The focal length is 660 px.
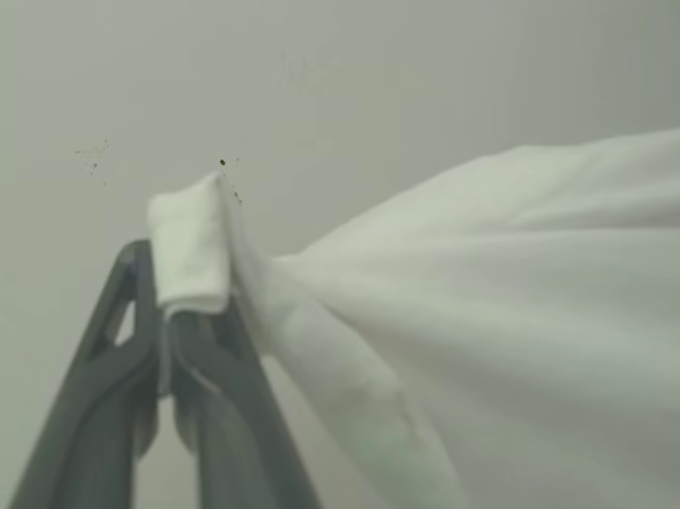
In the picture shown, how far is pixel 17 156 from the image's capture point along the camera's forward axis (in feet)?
1.17

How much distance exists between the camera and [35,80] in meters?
0.35

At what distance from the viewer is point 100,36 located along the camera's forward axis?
37.0 centimetres

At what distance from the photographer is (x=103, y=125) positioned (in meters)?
0.38
